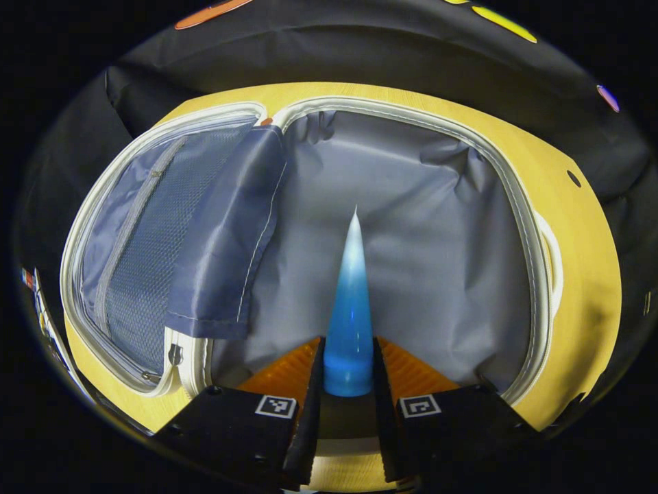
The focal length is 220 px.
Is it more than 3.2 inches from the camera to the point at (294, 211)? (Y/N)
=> Y
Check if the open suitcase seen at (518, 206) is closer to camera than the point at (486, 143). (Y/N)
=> Y
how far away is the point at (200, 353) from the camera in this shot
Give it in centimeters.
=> Somewhere near 8 centimeters.
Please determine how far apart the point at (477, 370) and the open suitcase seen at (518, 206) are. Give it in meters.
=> My estimate is 0.15 meters.
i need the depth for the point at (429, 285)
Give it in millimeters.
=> Somewhere near 155 millimeters.
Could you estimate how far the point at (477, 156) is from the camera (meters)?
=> Its depth is about 0.15 meters.
